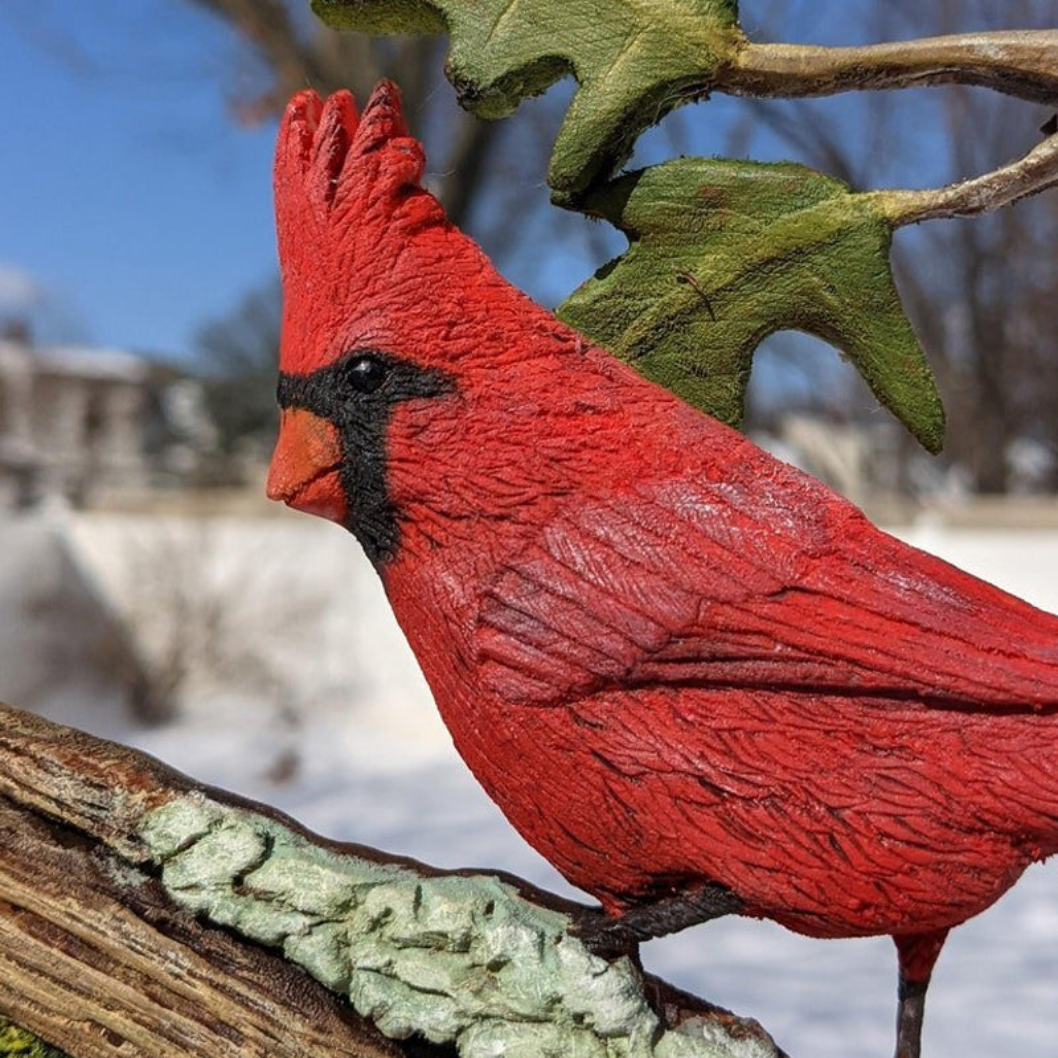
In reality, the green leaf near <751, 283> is 4.8 cm wide.
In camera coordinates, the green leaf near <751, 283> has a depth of 22.9 cm.
